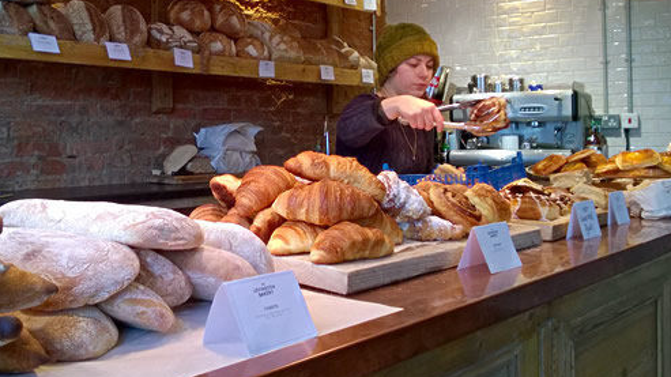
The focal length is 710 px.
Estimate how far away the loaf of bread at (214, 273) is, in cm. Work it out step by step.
Endpoints: (162, 253), (257, 274)
Actual size ≈ 14.2 cm
Size in the image = √((257 − 162)² + (274 − 253)²) = 97 px
Depth = focal length × actual size ÷ size in the image = 710 × 14.2 ÷ 97 = 103.9 cm
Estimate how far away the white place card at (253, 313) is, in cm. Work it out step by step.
Endpoints: (202, 341), (311, 316)
Actual size ≈ 14.4 cm
Size in the image = √((311 − 202)² + (341 − 316)²) = 112 px
Depth = focal length × actual size ÷ size in the image = 710 × 14.4 ÷ 112 = 91.3 cm
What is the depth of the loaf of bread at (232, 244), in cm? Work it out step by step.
Endpoints: (196, 221), (273, 262)
Actual size ≈ 13.8 cm
Size in the image = √((273 − 196)² + (262 − 221)²) = 87 px
Depth = focal length × actual size ÷ size in the image = 710 × 13.8 ÷ 87 = 112.6 cm
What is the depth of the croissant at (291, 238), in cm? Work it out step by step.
Endpoints: (267, 247), (323, 229)
Actual size ≈ 11.3 cm
Size in the image = √((323 − 267)² + (247 − 229)²) = 59 px
Depth = focal length × actual size ÷ size in the image = 710 × 11.3 ÷ 59 = 136.0 cm
